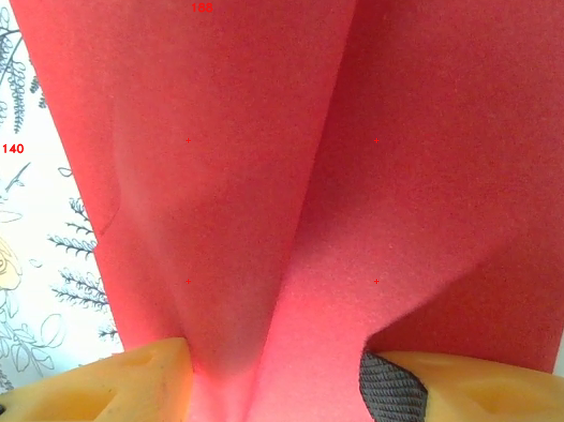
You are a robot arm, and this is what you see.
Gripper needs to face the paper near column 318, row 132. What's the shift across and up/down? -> About 0.1 inches right and 2.1 inches up.
